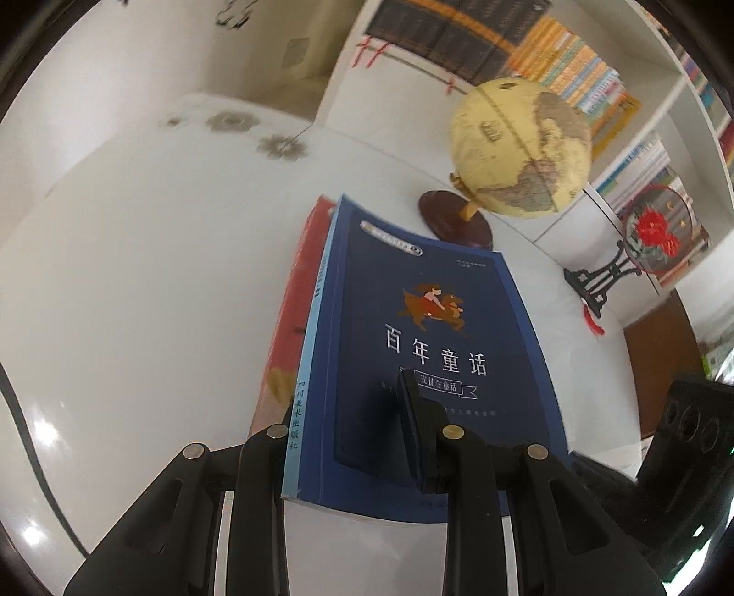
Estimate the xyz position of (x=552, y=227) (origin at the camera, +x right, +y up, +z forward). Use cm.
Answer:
(39.3, 16.4, 47.9)

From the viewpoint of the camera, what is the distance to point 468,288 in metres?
0.20

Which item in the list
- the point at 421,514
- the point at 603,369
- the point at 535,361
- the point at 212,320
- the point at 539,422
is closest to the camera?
the point at 421,514

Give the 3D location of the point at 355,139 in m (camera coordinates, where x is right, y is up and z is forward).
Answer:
(-0.016, 0.295, 0.439)

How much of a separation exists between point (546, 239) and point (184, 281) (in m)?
0.64

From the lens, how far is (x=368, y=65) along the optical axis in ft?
1.05

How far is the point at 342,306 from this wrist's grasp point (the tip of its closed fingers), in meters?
0.04

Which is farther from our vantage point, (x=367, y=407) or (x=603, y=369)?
(x=603, y=369)

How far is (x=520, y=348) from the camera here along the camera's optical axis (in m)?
0.17

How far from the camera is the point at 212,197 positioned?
0.863 ft

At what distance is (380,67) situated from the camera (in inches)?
12.64

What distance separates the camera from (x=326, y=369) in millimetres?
114

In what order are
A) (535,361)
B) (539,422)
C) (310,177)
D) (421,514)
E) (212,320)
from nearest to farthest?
(421,514) < (539,422) < (535,361) < (212,320) < (310,177)

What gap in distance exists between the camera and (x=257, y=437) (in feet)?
0.25

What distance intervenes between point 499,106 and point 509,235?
0.31 meters

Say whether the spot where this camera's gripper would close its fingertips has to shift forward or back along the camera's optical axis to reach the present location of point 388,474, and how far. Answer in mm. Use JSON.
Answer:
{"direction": "back", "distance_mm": 33}

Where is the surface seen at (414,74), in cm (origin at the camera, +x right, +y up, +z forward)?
(7.8, 35.7, 32.2)

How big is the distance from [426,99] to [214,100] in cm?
38.5

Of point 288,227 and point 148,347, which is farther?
point 288,227

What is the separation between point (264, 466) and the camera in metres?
0.06

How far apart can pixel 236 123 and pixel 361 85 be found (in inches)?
8.28

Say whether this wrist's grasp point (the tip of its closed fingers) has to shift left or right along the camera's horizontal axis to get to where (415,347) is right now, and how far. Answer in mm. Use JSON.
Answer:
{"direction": "right", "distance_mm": 29}

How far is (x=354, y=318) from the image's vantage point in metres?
0.15

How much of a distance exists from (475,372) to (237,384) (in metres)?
0.16

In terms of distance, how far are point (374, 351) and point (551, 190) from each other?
0.860 ft

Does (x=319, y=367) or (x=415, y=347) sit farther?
(x=415, y=347)

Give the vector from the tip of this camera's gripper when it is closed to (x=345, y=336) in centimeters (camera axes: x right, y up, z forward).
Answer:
(-0.9, 1.9, 1.0)
